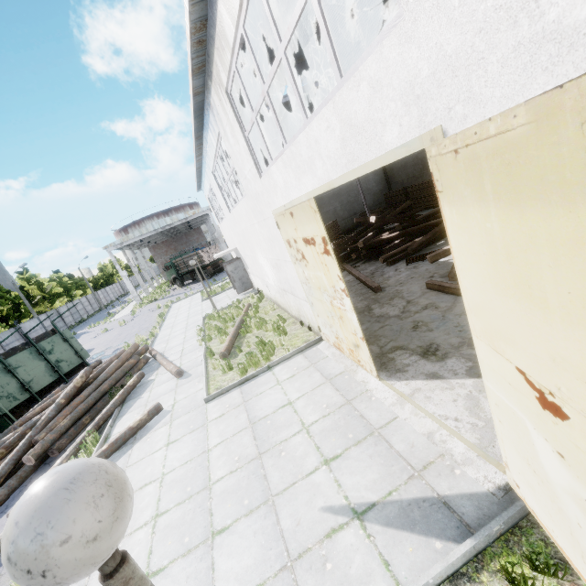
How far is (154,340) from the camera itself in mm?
17375

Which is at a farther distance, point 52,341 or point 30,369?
point 52,341

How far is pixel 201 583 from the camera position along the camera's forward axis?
382cm

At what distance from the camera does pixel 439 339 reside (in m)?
6.57

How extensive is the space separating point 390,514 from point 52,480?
13.6 ft

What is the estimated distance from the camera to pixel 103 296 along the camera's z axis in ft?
212

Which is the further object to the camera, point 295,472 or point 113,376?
point 113,376

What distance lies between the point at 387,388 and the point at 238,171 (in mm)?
7639

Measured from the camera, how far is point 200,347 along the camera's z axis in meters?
12.9

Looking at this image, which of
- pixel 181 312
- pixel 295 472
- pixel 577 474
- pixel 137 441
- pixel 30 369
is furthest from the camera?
pixel 181 312

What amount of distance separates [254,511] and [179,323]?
629 inches

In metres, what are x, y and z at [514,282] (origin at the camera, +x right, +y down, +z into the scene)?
(1.46, -0.07, 1.94)

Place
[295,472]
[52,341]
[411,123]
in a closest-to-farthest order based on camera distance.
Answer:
1. [411,123]
2. [295,472]
3. [52,341]

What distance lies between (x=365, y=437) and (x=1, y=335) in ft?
87.3

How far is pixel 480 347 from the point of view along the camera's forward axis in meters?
2.82

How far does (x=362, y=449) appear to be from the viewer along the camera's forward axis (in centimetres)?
479

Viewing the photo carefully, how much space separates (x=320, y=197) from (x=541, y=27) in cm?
2539

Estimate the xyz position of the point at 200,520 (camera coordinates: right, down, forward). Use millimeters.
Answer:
(-1480, 3658, 4711)

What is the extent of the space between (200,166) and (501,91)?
1695cm

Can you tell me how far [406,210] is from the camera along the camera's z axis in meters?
24.2

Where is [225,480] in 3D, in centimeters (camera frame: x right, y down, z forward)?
(-121, 338, 529)

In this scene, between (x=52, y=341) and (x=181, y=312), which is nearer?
(x=52, y=341)

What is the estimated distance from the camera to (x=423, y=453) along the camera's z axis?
14.1ft
